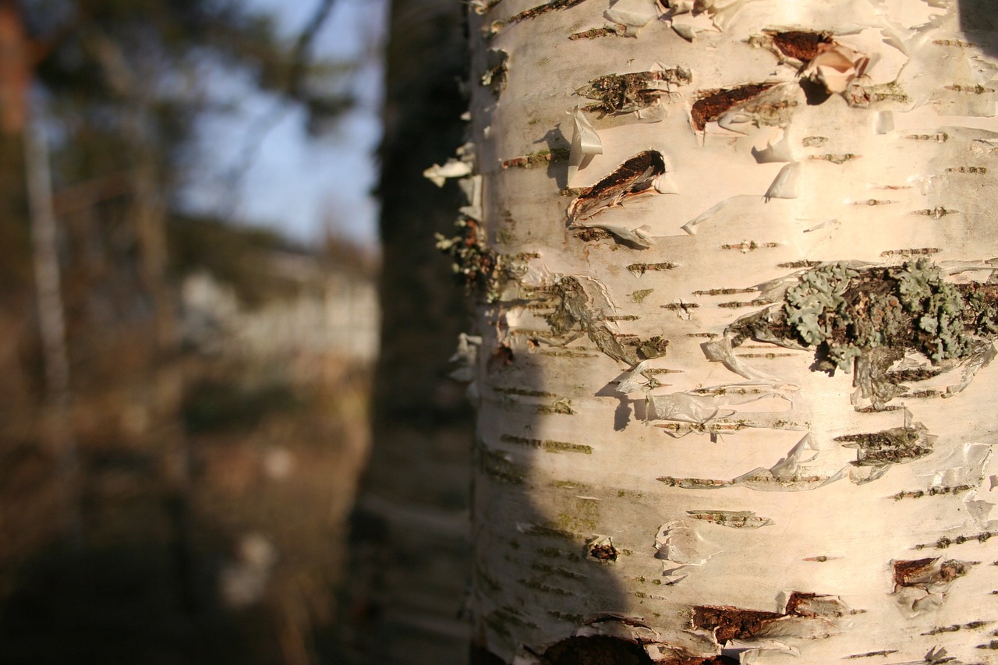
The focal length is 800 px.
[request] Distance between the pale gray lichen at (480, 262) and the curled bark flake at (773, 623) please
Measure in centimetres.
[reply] About 17.3cm.
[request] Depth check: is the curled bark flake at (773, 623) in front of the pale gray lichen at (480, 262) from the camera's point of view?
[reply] Yes.
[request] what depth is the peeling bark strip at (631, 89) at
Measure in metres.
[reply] About 0.274m.
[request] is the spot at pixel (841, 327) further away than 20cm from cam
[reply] Yes.
